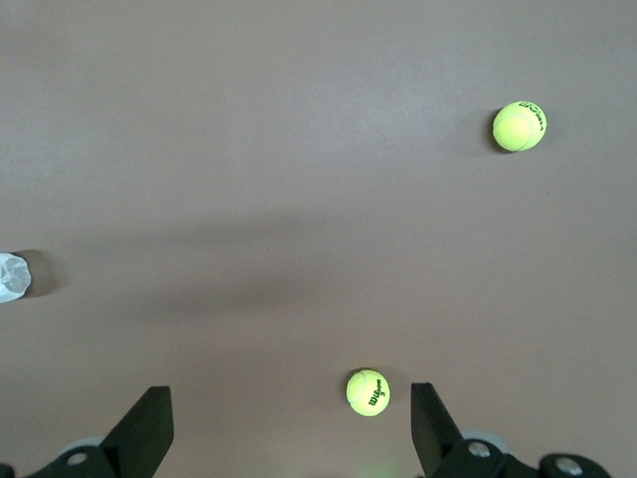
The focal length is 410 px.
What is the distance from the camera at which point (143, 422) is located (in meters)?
0.130

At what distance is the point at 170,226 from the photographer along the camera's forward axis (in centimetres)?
63.1

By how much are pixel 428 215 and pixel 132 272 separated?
47.3cm

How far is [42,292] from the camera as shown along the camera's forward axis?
654 millimetres

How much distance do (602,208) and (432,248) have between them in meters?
0.265

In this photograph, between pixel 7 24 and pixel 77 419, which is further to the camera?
pixel 77 419

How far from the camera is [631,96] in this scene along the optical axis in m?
0.583

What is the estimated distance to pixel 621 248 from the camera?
2.062 feet

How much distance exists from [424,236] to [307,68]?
0.303 metres

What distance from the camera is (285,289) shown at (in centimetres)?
64.9

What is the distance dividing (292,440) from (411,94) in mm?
601

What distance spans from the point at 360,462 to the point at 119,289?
50.8cm

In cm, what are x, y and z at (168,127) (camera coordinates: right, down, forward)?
(-22.2, -16.5, 60.1)

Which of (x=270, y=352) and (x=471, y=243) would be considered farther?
(x=270, y=352)

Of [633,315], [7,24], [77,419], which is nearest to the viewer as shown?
[7,24]

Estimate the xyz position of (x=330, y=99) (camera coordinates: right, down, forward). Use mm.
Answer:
(17, -203, 590)

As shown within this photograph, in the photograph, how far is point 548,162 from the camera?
60.4 cm

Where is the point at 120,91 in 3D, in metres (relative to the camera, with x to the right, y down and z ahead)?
(-0.289, -0.215, 0.591)

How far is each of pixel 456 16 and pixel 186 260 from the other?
534 mm

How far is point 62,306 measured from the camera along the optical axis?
25.92 inches

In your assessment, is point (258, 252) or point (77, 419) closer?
point (258, 252)

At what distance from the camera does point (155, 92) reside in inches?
23.26

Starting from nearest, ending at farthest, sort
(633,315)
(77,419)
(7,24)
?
(7,24)
(633,315)
(77,419)
